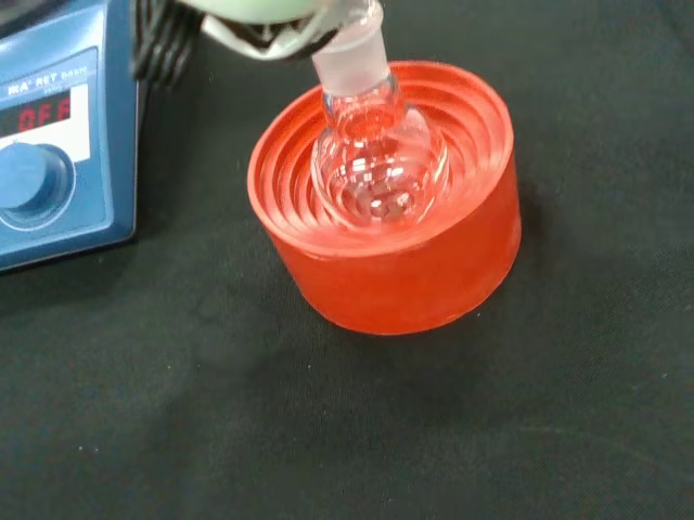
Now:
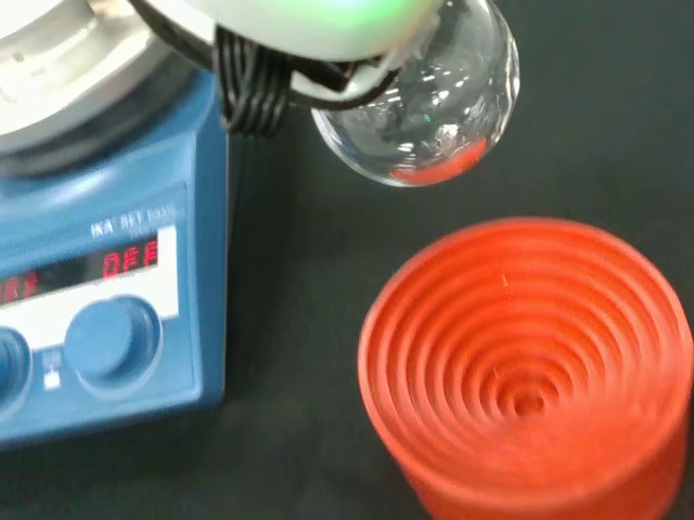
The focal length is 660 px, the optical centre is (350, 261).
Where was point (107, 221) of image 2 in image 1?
[22, 81]
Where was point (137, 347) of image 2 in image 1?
[52, 187]
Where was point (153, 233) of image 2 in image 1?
[66, 90]
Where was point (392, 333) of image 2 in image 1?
[277, 150]
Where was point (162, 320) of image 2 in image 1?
[75, 164]
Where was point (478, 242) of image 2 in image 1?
hidden
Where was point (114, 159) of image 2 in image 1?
[28, 29]
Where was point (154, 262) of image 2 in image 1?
[67, 116]
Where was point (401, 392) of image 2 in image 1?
[284, 195]
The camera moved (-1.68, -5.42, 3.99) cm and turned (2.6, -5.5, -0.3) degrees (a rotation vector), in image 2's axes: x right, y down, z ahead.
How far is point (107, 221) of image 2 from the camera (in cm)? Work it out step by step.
In image 1: (22, 81)
Lens distortion: small
Without the rotation = (22, 81) rotated by (-2.6, 5.5, 0.3) degrees = (102, 118)
Shift in y = 118 − 221 = -103 px
Pixels from centre = 118 − 261 = -143 px
Depth = (focal length × move down − pixels from centre × move ahead) / shift = (660 × (-5.42) − (-143) × 3.99) / (-103) = (-3577.2 − (-570.57)) / (-103) = -3006.63 / (-103) = 29.2 cm
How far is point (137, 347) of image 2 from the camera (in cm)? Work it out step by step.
In image 1: (52, 187)
Lens distortion: small
Without the rotation = (52, 187) rotated by (-2.6, 5.5, 0.3) degrees = (127, 218)
Shift in y = 218 − 347 = -129 px
Pixels from centre = 218 − 261 = -43 px
Depth = (focal length × move down − pixels from centre × move ahead) / shift = (660 × (-5.42) − (-43) × 3.99) / (-129) = (-3577.2 − (-171.57)) / (-129) = -3405.63 / (-129) = 26.4 cm
